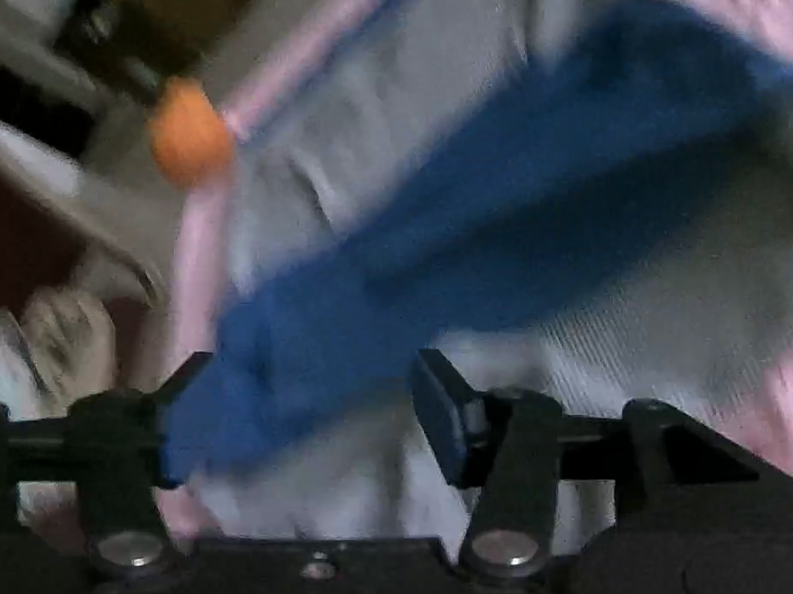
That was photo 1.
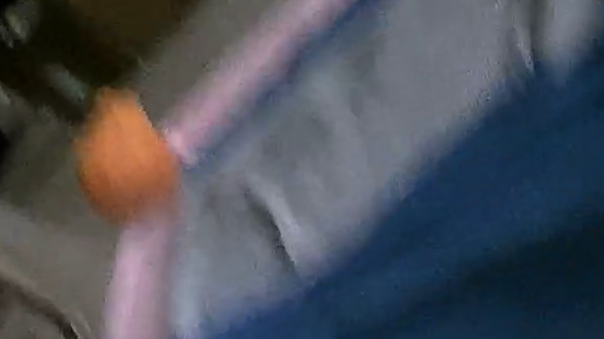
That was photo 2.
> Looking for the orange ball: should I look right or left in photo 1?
left
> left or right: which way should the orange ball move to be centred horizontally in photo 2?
right
